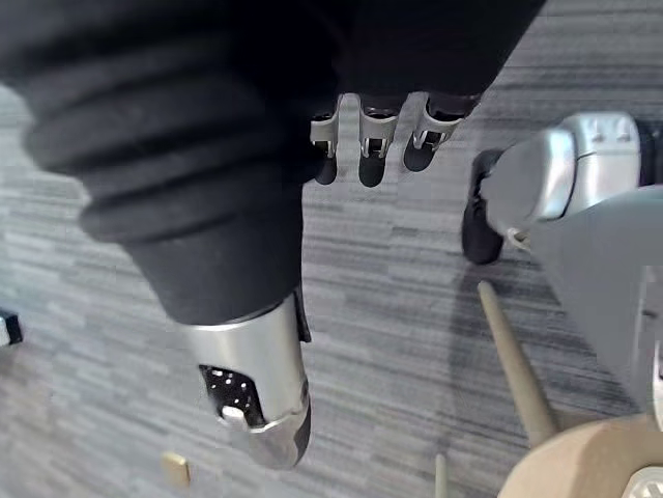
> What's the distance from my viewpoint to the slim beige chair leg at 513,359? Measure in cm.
32.3 cm
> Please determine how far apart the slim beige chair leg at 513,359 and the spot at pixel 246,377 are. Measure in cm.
33.0 cm
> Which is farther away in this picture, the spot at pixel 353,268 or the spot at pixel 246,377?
the spot at pixel 353,268
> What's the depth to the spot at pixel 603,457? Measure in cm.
20.0 cm
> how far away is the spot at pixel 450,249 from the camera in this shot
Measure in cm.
59.8 cm
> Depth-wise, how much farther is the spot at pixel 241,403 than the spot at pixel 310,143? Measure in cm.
2.5 cm
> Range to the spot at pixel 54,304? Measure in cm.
105.0 cm
